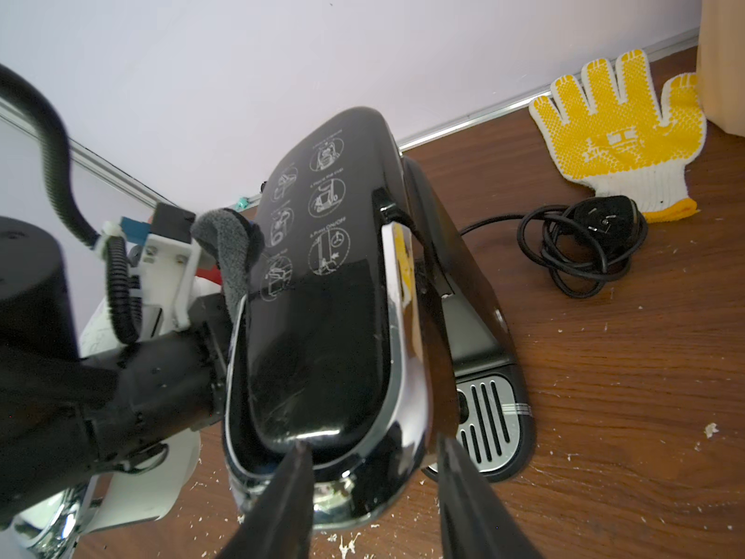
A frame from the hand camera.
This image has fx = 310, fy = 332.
In the end effector's frame, what's the up/down move from the current aim to the yellow glove at (622, 146) (mm)? Digits only. Use signs: + is up.

60

Could you tell me how far to the left or right the yellow glove at (622, 146) is from the fingers (mm)? Digits only. Count left as positive.

-263

Depth estimate for the yellow glove at (622, 146), please. Use mm. Digits only.

323

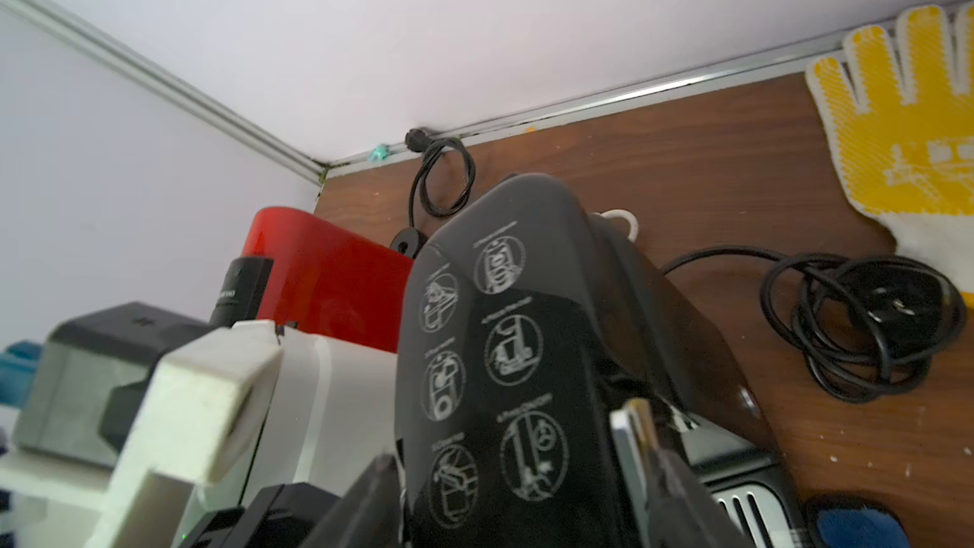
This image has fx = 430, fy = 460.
In the end effector's frame, what's the up/down move from the current aim to the fluffy blue microfibre cloth at (866, 538) (mm)? Digits only. Count up as positive.

-165

Could you tell me how far to the left or right the red machine at (312, 276) is from the fingers (mm)? Digits only. Use signs: + is left.

194

Depth estimate for the fluffy blue microfibre cloth at (866, 538), please. Use mm. Digits only.

244

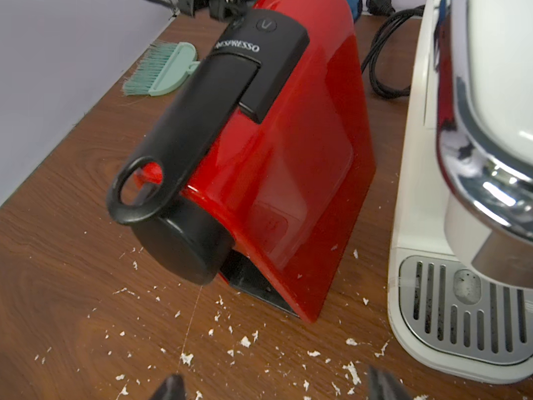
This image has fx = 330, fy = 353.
In the end effector's frame, what's the up/down move from the current aim to the red machine at (255, 179) (mm)? Digits only. Positive means up.

16

Could you tell me how far to the left or right the red machine at (255, 179) is from the fingers (mm)? Digits only. Count left as positive.

6

Depth estimate for the red machine at (255, 179), please. Use mm. Digits only.

185

